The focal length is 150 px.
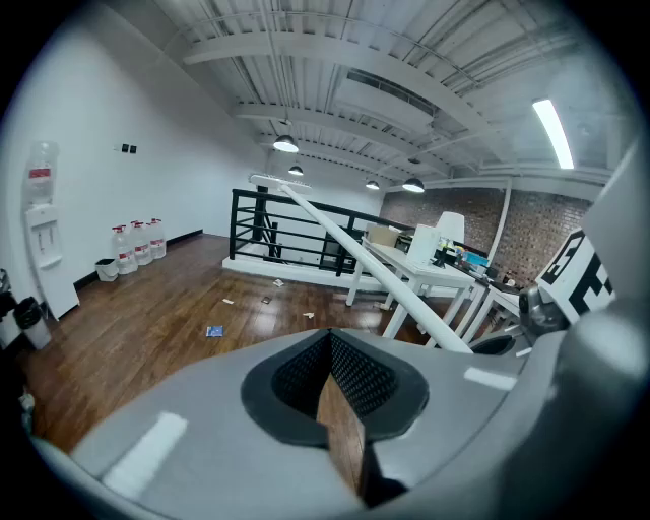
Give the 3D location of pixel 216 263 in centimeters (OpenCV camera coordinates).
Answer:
(-146.5, 11.0, 181.6)

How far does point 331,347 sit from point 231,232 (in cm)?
202.1

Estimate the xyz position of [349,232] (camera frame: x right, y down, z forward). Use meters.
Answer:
(0.299, -0.289, 1.862)

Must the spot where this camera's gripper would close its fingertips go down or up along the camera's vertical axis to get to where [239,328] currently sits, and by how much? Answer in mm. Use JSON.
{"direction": "down", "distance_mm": 499}

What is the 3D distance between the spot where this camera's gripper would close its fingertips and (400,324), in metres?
0.89

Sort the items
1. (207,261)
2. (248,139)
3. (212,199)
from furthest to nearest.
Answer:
(248,139) > (212,199) > (207,261)

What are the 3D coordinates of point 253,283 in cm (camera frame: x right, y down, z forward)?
(-81.4, 32.2, 162.3)

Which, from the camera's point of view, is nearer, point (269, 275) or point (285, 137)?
point (269, 275)

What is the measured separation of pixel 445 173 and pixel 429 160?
2.136 feet

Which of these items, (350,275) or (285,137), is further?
(285,137)

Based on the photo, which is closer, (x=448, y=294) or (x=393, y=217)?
(x=448, y=294)

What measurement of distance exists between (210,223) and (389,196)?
6.79m

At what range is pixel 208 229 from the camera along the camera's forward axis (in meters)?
3.03

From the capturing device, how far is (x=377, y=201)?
6.59 meters

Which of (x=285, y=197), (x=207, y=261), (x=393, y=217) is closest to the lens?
(x=285, y=197)

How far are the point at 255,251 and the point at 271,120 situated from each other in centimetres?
356.9

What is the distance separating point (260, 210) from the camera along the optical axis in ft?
8.45

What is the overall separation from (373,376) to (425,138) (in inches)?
165.39

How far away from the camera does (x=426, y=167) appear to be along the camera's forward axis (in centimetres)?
383.8

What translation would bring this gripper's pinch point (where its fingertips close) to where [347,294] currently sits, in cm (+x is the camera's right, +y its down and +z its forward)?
(27.1, 43.2, 176.9)

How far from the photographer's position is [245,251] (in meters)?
2.17

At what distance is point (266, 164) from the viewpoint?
5484 millimetres

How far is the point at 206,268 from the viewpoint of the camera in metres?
1.64

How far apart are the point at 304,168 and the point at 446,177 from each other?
5104 mm

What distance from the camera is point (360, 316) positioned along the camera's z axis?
58.51 inches

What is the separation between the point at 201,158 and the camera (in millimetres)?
2119

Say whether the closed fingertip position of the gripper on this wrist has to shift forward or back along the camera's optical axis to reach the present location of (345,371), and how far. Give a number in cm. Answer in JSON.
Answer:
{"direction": "back", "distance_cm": 2.2}
